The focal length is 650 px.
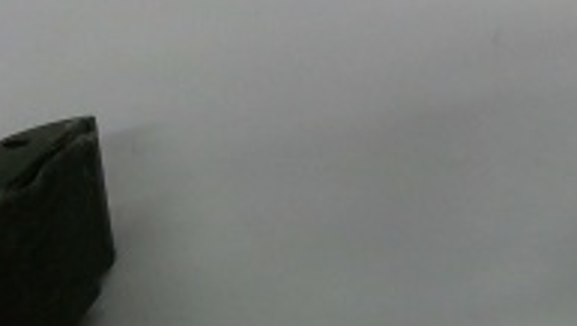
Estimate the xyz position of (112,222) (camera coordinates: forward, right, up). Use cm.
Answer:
(11.2, -2.9, -1.0)

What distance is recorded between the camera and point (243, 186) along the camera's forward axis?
0.365 ft

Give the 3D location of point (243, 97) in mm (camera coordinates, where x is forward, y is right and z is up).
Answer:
(117, -8, 12)

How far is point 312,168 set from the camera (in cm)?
11.1

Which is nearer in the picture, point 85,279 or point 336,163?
point 85,279

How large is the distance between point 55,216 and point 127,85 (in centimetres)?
4.5

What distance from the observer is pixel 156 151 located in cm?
11.5

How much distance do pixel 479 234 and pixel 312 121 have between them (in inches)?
1.35

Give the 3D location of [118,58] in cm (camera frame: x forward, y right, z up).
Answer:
(12.3, -3.1, 2.0)

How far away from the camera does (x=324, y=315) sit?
0.336ft

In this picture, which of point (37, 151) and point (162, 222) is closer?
point (37, 151)

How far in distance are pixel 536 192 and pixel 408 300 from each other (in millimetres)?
28

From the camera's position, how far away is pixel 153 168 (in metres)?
0.11

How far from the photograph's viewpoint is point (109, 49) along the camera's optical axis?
0.12 metres

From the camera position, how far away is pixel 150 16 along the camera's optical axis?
0.12 meters

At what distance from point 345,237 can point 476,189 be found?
0.076 ft

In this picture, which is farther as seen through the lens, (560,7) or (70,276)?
(560,7)

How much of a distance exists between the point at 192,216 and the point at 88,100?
30mm

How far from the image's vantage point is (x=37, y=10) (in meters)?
0.13

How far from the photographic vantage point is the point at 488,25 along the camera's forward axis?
0.12 m
